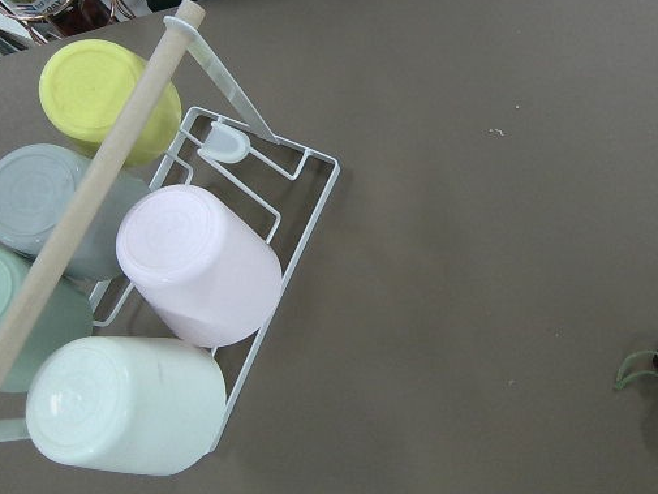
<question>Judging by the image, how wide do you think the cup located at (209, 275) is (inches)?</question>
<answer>Roughly 2.5 in.</answer>
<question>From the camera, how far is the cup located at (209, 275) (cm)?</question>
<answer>Close to 30.0 cm.</answer>
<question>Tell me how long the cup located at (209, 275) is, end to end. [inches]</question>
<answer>I make the cup located at (209, 275) about 3.8 in.</answer>
